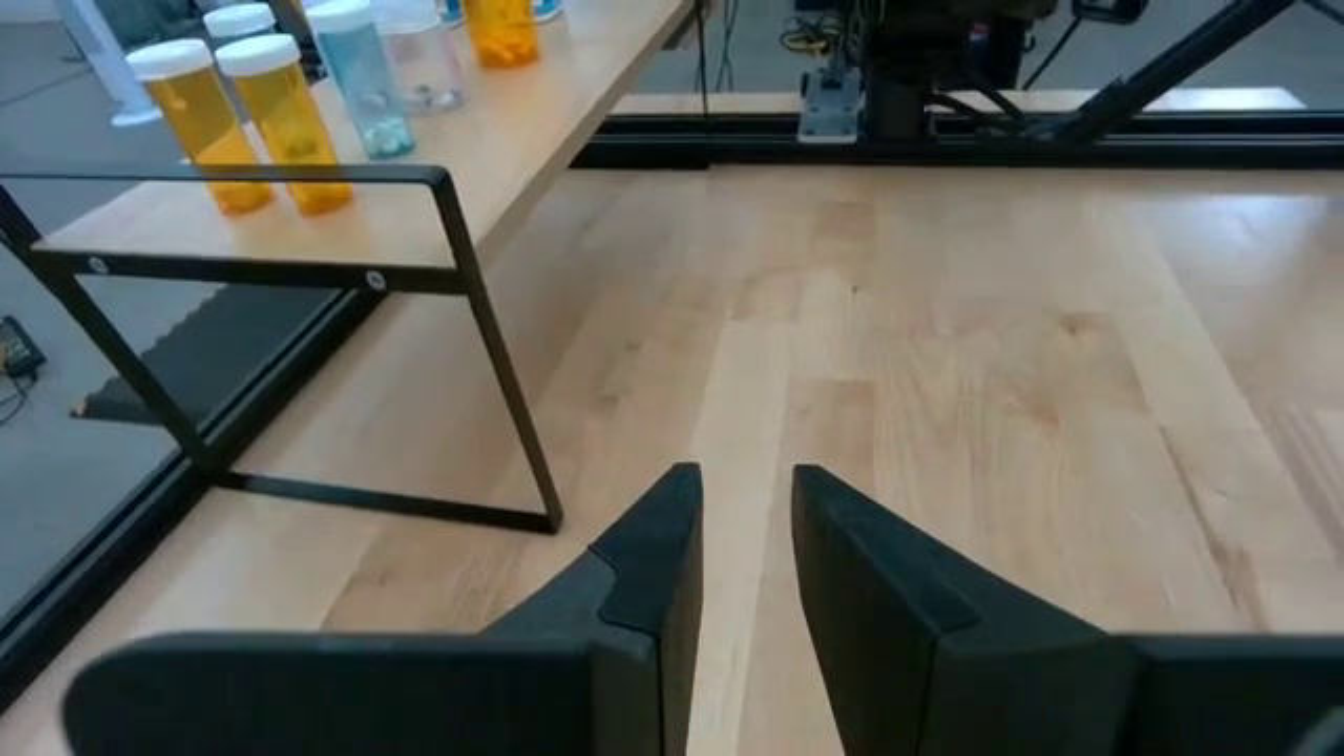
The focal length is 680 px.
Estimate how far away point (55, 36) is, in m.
4.269
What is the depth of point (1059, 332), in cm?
40.0
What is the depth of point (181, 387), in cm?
40.0
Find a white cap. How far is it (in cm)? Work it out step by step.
Position in the image: (263, 53)
Edge pixels: (220, 65), (295, 44)
Size in pixels = √((295 - 220)² + (65 - 44)²) = 78 px
Actual size ≈ 2.5 cm
Distance = focal length × actual size / size in pixels = 680 × 2.5 / 78 = 21.8 cm
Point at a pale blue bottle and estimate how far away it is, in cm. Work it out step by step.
Position in the image: (370, 114)
Edge pixels: (338, 86), (392, 68)
Size in pixels = √((392 - 338)² + (86 - 68)²) = 57 px
Actual size ≈ 2.4 cm
Distance = focal length × actual size / size in pixels = 680 × 2.4 / 57 = 28.6 cm
